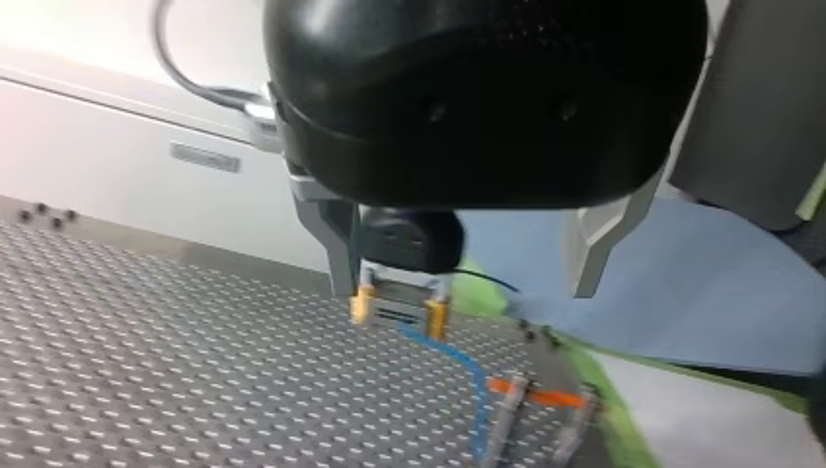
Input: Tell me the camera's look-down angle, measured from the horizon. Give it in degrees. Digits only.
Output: 15
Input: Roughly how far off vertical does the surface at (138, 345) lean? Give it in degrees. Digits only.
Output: 90
